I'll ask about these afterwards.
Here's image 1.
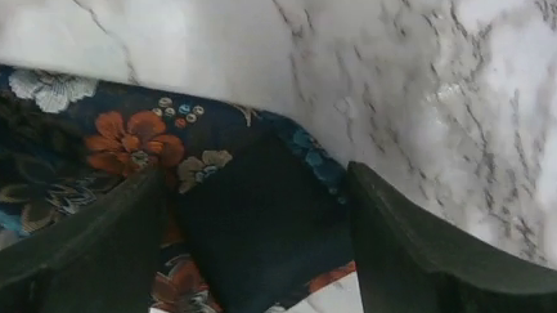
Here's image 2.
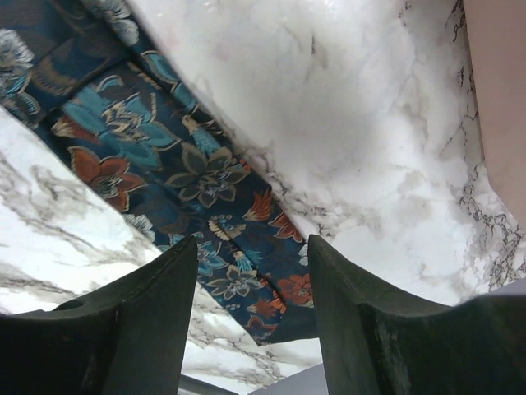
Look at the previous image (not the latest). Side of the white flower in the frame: left.
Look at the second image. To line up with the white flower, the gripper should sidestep left.
